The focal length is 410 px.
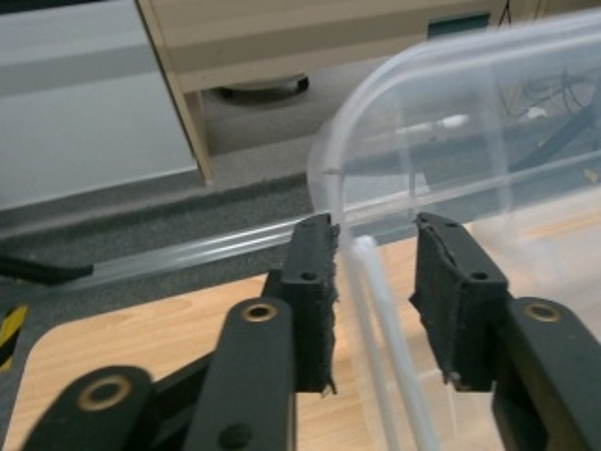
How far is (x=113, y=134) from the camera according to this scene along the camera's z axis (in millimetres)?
1250

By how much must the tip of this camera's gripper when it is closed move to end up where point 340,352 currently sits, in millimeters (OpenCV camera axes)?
(13, 91, 204)

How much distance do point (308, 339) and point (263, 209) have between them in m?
1.26

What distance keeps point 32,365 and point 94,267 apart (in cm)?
95.0

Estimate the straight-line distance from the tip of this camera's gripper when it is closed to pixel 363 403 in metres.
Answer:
0.21

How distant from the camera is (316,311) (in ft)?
0.26

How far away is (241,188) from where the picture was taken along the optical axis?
1.41m

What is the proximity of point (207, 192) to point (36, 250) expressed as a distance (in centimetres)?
53.7

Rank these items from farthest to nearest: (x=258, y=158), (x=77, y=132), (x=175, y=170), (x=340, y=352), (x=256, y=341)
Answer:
1. (x=258, y=158)
2. (x=175, y=170)
3. (x=77, y=132)
4. (x=340, y=352)
5. (x=256, y=341)

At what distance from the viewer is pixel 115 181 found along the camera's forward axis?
1360 mm

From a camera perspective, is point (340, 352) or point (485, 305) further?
point (340, 352)

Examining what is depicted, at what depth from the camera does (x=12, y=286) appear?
3.935 feet

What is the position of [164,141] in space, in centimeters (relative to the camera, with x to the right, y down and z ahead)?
(-41.9, -26.0, 130.2)

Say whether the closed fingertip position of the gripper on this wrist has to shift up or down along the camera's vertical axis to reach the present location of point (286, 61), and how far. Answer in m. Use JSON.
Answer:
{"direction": "up", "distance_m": 0.503}

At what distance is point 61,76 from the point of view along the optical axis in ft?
3.63

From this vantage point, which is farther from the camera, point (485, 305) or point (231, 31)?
point (231, 31)

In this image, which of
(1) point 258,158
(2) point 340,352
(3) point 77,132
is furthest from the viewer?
(1) point 258,158

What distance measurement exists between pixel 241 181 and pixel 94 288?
1.827 ft

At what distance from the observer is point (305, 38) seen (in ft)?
3.93

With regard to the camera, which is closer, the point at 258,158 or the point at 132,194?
the point at 132,194

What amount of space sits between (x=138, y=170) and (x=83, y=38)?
412 mm

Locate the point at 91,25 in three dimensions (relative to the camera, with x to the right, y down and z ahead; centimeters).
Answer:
(-51.5, -49.5, 104.4)

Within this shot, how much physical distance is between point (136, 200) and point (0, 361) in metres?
0.59

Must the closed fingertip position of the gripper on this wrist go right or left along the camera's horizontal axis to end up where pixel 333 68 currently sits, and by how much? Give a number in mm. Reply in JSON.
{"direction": "right", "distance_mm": 142}

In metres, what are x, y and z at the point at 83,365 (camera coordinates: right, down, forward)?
(-0.170, 0.111, 0.335)

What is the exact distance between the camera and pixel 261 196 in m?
1.37

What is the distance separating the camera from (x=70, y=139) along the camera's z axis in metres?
1.23
